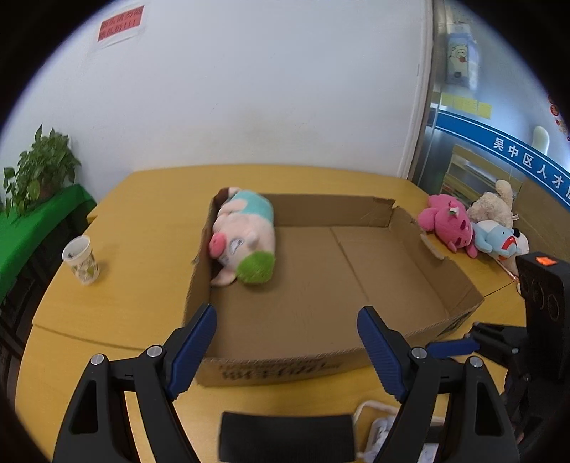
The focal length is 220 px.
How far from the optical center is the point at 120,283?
0.978 ft

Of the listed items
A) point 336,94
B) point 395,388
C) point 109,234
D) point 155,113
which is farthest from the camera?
point 336,94

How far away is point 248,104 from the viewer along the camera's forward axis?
690mm

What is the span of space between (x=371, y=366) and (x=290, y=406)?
0.386ft

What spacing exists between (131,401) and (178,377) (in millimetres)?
224

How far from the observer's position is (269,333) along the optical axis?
272 millimetres

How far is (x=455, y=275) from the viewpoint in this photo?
0.31 metres

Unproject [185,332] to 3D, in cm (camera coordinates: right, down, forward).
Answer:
(-4.5, 3.9, 8.6)

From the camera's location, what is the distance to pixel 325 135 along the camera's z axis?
2.678 ft

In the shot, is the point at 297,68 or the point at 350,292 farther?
the point at 297,68

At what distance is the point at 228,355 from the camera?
0.785ft

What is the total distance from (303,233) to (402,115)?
0.84 meters

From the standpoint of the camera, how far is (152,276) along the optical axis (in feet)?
1.06

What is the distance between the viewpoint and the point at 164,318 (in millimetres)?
268

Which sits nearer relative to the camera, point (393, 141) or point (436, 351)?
point (436, 351)

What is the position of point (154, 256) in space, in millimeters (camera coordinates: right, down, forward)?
(-251, 18, 362)

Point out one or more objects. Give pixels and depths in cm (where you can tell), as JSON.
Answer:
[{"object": "light-blue plush", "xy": [499, 240]}, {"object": "shallow cardboard box", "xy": [442, 271], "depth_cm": 34.6}, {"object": "beige plush", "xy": [493, 210]}, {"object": "yellow table", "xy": [143, 221], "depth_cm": 44.9}, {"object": "paper cup", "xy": [81, 261]}, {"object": "pink plush", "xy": [449, 224], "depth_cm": 47.0}]

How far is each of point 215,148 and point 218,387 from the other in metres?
0.82
